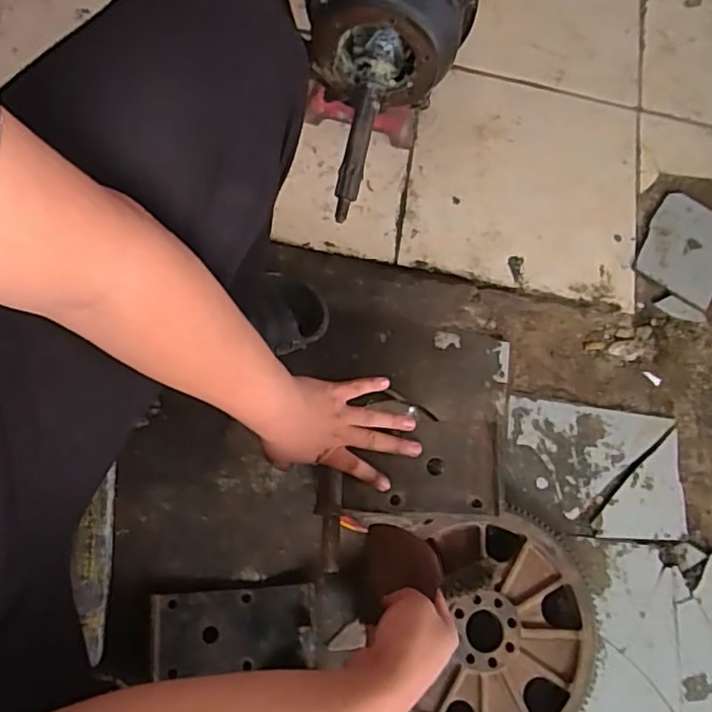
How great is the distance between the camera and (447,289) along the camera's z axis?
90.1 cm

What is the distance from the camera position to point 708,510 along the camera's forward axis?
876 mm

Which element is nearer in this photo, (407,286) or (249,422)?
(249,422)

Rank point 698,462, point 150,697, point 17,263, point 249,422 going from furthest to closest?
point 698,462, point 249,422, point 150,697, point 17,263

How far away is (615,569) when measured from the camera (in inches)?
33.17

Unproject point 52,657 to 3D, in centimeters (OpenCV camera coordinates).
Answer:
(-21.2, 21.1, 41.5)

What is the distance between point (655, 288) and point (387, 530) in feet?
2.020

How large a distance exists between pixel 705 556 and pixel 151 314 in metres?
0.840

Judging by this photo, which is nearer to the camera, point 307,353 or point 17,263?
point 17,263

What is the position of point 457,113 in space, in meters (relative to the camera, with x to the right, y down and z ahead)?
(0.164, -0.393, 0.998)

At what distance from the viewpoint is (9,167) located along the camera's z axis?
0.919 ft

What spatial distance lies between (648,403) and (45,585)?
0.815m

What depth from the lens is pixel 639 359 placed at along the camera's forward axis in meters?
0.934

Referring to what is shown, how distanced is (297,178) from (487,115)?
33.5cm

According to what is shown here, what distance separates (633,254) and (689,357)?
0.586 feet

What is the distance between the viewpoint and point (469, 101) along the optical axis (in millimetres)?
1012

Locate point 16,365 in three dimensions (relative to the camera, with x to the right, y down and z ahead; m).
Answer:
(-0.234, 0.006, 0.412)

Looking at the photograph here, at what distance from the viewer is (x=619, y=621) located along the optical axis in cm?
82.4

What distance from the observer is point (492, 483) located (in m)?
0.654

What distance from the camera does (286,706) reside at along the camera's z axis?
15.88 inches

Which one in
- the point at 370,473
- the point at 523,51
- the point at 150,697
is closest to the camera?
the point at 150,697

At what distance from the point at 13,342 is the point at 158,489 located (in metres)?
0.426

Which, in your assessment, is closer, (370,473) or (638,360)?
(370,473)
